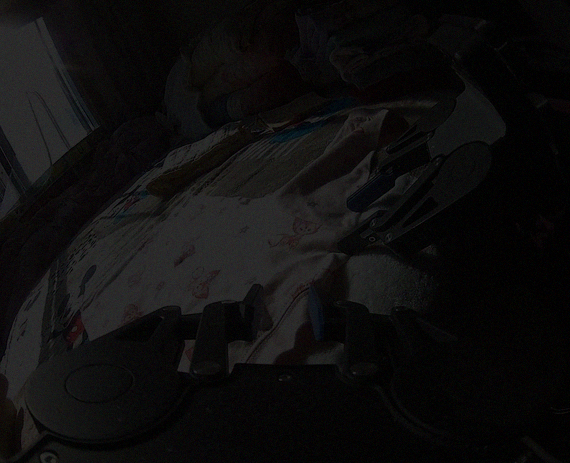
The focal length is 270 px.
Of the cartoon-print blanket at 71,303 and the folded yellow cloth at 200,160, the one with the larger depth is the folded yellow cloth.
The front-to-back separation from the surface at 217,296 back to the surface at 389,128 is 10.8 cm.
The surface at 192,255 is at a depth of 29.4 cm.
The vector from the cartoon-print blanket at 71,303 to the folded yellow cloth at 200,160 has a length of 41.5 cm.
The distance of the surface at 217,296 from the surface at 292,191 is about 13.8 cm.
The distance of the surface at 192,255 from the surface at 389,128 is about 30.8 cm.
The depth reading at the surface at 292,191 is 29.0 cm.
